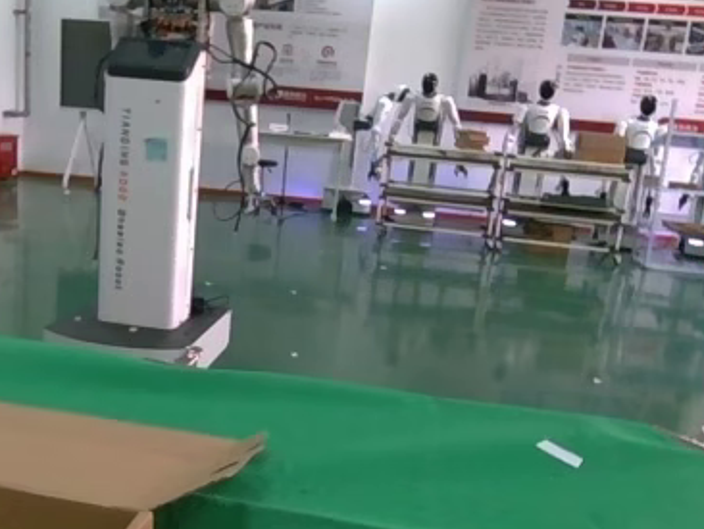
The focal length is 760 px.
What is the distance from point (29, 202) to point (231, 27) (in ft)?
13.805

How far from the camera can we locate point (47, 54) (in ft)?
22.421

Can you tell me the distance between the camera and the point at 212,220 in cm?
595.6

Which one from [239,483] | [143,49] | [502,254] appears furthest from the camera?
[502,254]

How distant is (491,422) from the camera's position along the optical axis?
73.4 cm

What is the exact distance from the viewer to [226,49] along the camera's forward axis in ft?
9.032

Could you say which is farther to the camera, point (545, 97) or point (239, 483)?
point (545, 97)

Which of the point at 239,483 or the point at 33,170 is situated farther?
the point at 33,170

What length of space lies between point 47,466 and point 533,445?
1.393 ft

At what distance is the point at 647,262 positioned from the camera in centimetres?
597.6

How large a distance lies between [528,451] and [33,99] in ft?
23.628

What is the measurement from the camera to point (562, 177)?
19.935ft

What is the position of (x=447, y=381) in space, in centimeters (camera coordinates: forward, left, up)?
(318.5, -39.2, -49.5)

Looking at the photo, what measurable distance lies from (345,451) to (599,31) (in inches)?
254.88

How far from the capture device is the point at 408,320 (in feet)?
13.128

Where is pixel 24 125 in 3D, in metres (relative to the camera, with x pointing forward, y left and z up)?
(6.934, 3.085, 1.306)

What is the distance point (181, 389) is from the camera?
753mm

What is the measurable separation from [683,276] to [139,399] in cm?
562.4

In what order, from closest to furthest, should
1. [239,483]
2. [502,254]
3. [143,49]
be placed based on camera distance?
[239,483], [143,49], [502,254]

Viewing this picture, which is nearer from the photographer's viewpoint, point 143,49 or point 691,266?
point 143,49

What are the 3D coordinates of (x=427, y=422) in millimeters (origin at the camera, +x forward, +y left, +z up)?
(718, -71, -151)

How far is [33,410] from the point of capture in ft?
2.187

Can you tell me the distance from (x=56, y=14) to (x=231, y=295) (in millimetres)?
4108
